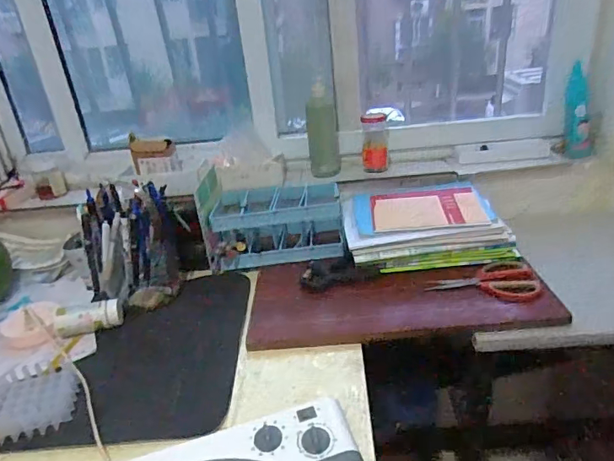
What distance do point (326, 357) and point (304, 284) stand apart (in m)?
0.184

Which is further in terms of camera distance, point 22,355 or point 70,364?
point 22,355

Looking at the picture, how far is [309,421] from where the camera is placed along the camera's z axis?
556 mm

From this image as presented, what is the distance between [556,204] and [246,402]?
0.850 meters

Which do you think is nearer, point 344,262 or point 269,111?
point 344,262

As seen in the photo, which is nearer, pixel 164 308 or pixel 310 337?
pixel 310 337

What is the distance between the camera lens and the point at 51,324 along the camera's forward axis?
834 mm

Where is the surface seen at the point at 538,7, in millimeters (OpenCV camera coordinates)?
(593, -572, 1204)

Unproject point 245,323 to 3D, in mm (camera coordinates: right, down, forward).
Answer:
(-106, 161, 813)

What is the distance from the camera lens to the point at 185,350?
0.802m

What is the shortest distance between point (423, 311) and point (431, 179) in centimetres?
36.5

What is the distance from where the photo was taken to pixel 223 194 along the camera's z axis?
103.5 cm

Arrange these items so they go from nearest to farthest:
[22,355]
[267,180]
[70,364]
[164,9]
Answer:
[70,364], [22,355], [267,180], [164,9]

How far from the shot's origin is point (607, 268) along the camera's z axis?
3.518 ft

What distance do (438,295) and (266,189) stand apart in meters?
0.422

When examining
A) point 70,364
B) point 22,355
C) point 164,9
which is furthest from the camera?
point 164,9

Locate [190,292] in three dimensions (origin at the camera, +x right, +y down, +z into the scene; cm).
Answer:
(-23.1, 12.3, 93.0)

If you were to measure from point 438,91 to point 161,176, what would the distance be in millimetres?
808

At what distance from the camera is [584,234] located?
1.092m

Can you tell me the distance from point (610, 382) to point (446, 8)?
39.95 inches

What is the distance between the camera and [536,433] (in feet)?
3.545

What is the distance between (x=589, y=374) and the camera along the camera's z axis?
99.7 centimetres

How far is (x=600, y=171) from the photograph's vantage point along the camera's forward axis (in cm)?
104.8
